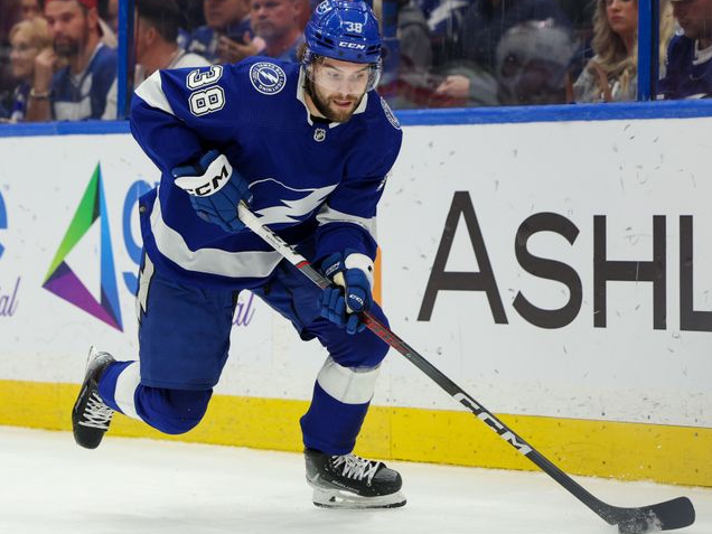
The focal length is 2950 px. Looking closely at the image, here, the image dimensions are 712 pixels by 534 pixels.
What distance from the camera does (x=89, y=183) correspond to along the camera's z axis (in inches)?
366

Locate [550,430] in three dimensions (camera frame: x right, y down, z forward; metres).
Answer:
(0.50, 0.42, 7.64)

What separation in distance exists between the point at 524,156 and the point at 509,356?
0.53 metres

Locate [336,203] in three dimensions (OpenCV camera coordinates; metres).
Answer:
(-0.04, -0.14, 6.43)

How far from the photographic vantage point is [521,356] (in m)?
7.72

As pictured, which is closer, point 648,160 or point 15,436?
point 648,160

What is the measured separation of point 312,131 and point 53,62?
387 cm

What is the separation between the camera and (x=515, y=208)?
7755 millimetres

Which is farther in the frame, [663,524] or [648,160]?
[648,160]

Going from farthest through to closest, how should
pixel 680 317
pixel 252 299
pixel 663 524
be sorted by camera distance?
pixel 252 299 → pixel 680 317 → pixel 663 524

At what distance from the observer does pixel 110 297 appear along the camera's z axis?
9195 mm

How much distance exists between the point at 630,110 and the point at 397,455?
4.28ft

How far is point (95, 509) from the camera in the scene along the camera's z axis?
21.8 feet

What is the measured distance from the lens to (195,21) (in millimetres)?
9299

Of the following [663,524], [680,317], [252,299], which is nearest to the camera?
[663,524]

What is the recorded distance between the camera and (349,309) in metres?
6.04

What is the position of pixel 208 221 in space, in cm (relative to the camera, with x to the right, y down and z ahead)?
(-31, -10, 613)

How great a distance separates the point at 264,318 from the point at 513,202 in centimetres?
119

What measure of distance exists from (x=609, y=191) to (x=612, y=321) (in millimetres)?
331

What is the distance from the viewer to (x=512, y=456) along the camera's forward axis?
305 inches

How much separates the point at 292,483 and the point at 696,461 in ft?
3.39

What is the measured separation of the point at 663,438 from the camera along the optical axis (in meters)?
7.29

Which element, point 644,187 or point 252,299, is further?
point 252,299
